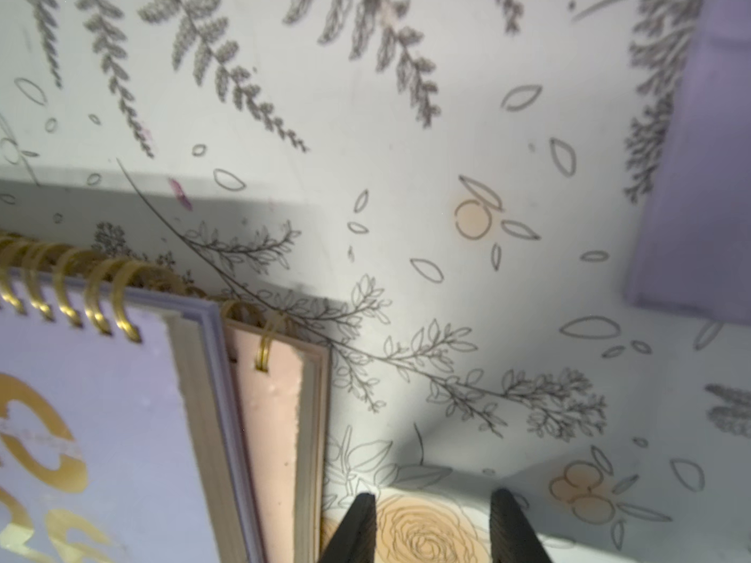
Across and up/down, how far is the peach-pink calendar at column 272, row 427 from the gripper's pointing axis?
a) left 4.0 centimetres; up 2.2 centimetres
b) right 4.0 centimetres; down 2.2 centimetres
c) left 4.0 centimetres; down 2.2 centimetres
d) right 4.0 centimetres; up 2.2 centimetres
a) left 4.0 centimetres; up 2.2 centimetres
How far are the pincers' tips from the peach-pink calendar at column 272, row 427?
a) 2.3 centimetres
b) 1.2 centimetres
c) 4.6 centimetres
c) 4.6 centimetres
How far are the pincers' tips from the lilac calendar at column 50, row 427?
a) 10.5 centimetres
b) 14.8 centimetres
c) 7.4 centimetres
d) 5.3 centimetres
a) 10.5 centimetres
